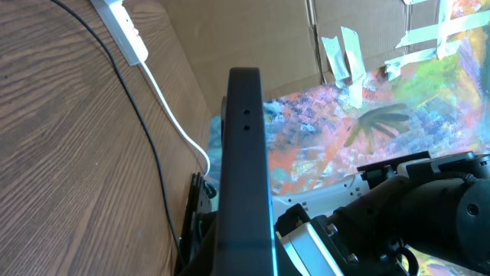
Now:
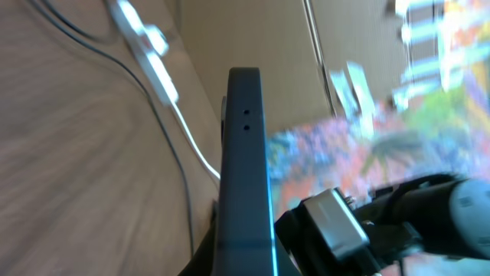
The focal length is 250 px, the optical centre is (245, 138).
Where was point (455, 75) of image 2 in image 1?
[451, 43]
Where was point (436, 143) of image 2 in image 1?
[422, 115]
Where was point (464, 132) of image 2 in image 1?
[451, 103]
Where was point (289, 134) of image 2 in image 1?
[274, 101]
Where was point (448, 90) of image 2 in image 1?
[442, 59]
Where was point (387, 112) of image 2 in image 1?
[378, 80]
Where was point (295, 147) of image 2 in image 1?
[281, 115]
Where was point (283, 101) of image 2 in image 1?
[270, 66]
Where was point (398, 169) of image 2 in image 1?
[383, 140]
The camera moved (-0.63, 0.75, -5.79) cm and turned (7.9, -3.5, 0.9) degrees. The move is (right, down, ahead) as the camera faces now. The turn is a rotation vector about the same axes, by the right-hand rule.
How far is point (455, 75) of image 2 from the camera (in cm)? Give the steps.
Match in image 1: (451, 43)
Lens distortion: small
With the camera's turn undone = (451, 43) rotated by (-7.9, 3.5, -0.9) degrees = (467, 74)
Shift in x = 467 − 455 = 12 px
Pixels from centre = 467 − 245 = 222 px
Depth = (focal length × move right − pixels from centre × move ahead) ÷ shift = (250 × (-0.63) − 222 × (-5.79)) ÷ 12 = (-157.5 − (-1285.38)) ÷ 12 = 1127.88 ÷ 12 = 94.0 cm
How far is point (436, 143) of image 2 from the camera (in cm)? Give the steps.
Match in image 1: (422, 115)
Lens distortion: small
With the camera's turn undone = (422, 115) rotated by (-7.9, 3.5, -0.9) degrees = (445, 146)
Shift in x = 445 − 436 = 9 px, too small to triangulate
Estimated depth ≈ 107.2 cm
